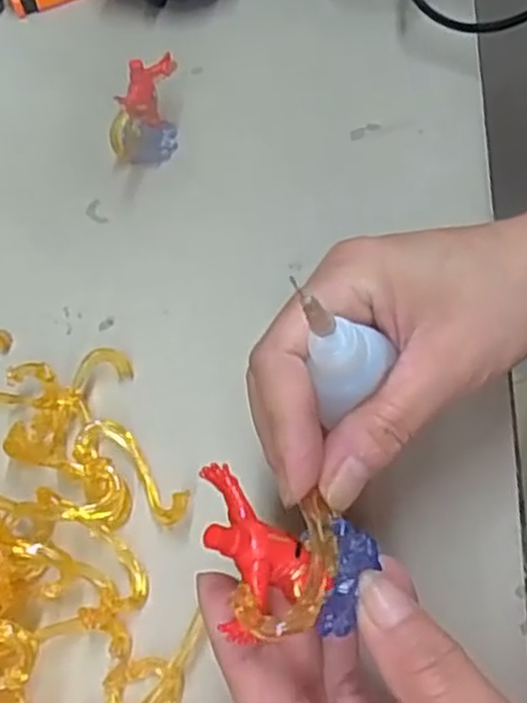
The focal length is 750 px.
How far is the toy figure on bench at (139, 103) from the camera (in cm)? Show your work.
Opposite edges: (139, 58), (141, 165)
Real size ≈ 5.6 cm
Apparent size = √((141 - 139)² + (165 - 58)²) = 107 px
Distance from the camera = focal length · real size / apparent size = 750 · 5.6 / 107 = 39.3 cm
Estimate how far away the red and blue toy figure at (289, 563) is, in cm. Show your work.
Opposite edges: (227, 463), (228, 638)
Real size ≈ 4.9 cm
Apparent size = √((228 - 227)² + (638 - 463)²) = 175 px
Distance from the camera = focal length · real size / apparent size = 750 · 4.9 / 175 = 21.0 cm
